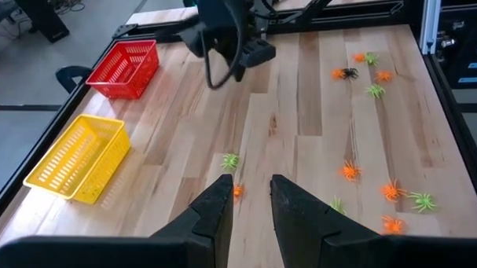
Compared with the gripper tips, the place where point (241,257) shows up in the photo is lower.
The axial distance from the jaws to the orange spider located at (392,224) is 168 millimeters.
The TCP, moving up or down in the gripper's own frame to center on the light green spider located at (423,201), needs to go 127 millimeters down.
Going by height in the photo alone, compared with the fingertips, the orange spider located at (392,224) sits lower.
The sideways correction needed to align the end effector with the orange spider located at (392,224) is 192 millimeters to the right.
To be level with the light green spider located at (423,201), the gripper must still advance 186 millimeters.
